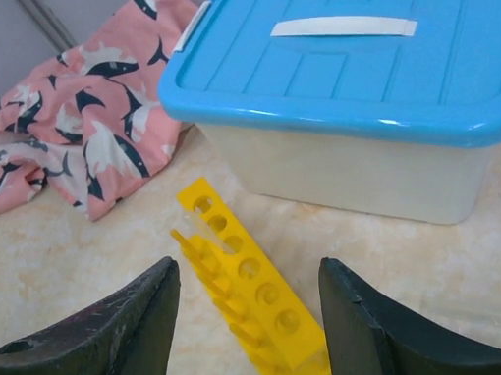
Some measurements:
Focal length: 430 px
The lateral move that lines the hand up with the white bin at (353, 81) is 8.0cm right.
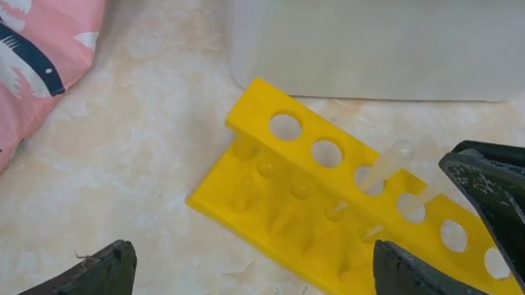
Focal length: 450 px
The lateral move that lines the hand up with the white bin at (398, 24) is 9.5cm right.
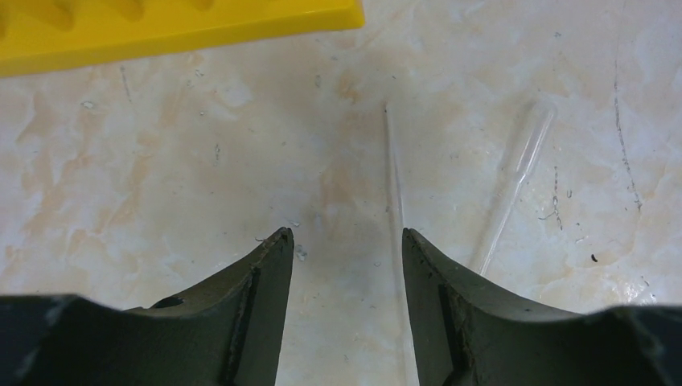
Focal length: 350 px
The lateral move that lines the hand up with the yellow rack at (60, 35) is 13.2cm left.
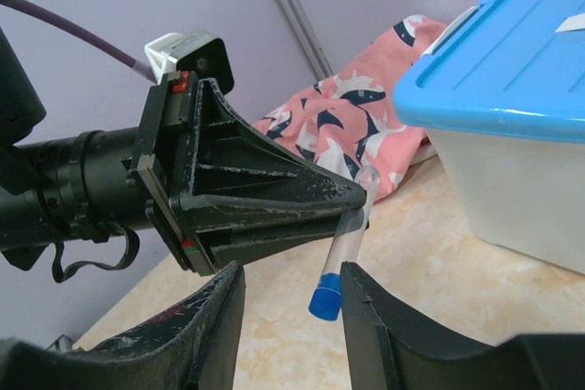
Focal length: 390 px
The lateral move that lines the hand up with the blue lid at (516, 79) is 15.0cm right.
